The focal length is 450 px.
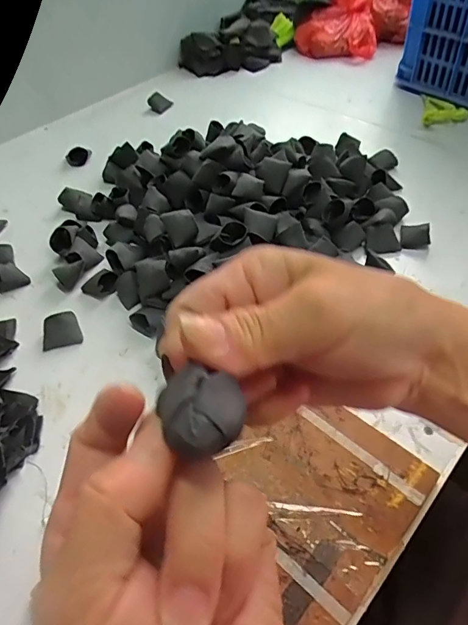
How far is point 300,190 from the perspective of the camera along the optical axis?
1.861ft

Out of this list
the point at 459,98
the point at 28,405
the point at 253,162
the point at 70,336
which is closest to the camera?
the point at 28,405

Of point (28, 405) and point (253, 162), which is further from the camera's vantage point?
point (253, 162)

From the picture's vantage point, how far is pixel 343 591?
31.8 centimetres

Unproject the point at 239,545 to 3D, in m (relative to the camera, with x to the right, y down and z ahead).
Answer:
(0.002, 0.066, 0.128)

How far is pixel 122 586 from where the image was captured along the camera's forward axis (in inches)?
4.52

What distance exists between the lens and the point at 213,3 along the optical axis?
106.8 centimetres

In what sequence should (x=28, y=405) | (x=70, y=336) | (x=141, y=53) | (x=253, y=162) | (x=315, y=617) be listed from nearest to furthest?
(x=315, y=617) < (x=28, y=405) < (x=70, y=336) < (x=253, y=162) < (x=141, y=53)

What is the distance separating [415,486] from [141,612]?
30.7 cm

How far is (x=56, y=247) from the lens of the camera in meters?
0.567

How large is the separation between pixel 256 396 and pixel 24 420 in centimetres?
31.8

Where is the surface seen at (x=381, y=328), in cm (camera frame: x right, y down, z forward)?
(5.2, 0.6, 16.0)

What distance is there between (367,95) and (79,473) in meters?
0.858

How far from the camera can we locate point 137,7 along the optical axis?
115.4 centimetres

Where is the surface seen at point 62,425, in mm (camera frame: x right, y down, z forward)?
(-163, 107, 432)

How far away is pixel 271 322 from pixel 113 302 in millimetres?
415

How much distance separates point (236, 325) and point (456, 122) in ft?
2.604

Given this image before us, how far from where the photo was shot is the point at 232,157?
0.581 metres

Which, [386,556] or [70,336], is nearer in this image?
[386,556]

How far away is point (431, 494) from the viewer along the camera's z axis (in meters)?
0.357

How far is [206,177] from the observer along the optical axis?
58.0cm

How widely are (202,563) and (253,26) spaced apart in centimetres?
110.0

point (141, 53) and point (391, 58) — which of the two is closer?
point (391, 58)
